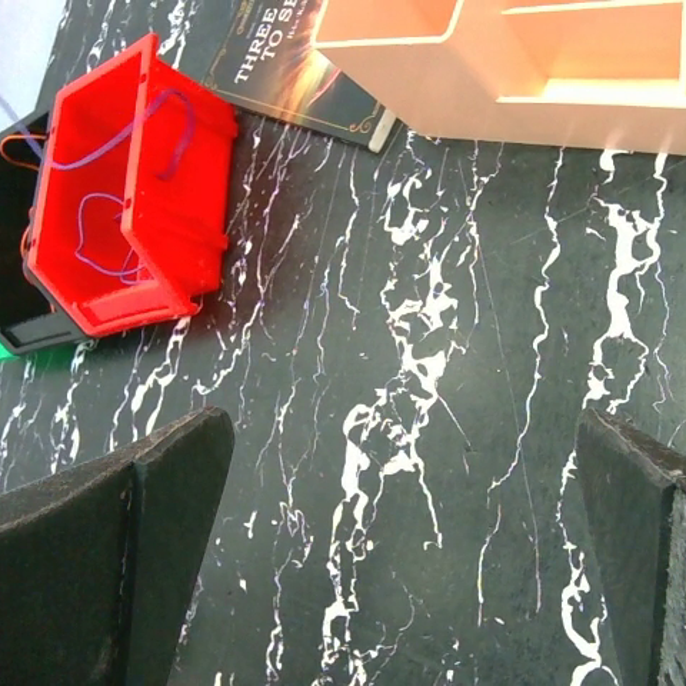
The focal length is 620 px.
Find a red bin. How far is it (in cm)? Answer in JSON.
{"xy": [133, 286], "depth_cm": 41.4}
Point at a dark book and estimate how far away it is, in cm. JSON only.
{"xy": [272, 75], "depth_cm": 43.8}
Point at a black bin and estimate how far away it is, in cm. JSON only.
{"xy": [3, 296], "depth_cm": 51.2}
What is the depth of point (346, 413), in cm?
34.7
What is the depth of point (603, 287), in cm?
27.9
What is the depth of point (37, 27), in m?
0.715
